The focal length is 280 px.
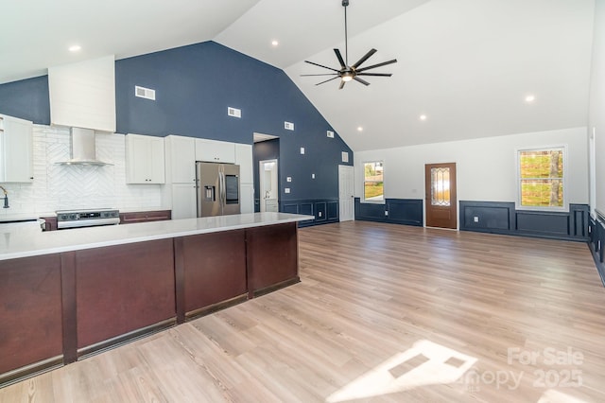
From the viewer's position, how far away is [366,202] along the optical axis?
9.78 metres

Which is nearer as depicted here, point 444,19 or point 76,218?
point 76,218

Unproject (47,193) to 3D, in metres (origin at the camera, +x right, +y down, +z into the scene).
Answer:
(-3.76, -0.12, 4.12)

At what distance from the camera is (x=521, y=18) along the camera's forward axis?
4.46 m

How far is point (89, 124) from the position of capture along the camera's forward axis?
13.8 ft

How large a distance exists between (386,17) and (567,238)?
6059 mm

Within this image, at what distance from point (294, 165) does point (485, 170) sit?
5.05 metres

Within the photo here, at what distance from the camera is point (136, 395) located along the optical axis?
1646 millimetres

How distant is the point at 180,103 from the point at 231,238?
3939 millimetres

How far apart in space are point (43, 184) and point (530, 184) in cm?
954

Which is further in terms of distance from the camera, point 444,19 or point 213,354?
point 444,19

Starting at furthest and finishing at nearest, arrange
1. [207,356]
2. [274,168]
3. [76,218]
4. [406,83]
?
1. [274,168]
2. [406,83]
3. [76,218]
4. [207,356]

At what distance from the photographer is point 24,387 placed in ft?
5.71

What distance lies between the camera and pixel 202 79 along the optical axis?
5.97 m

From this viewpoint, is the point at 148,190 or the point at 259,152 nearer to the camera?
the point at 148,190

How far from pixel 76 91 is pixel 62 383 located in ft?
13.1

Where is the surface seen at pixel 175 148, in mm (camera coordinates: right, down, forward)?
(-2306, -969, 5059)

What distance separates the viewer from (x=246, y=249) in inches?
121

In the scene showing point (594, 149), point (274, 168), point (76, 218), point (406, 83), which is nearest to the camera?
point (76, 218)

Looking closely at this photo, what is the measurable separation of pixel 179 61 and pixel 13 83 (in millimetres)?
2578

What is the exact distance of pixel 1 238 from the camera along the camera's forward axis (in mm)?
2062

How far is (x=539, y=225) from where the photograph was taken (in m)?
6.46

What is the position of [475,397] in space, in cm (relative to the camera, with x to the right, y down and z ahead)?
(99, 112, 160)
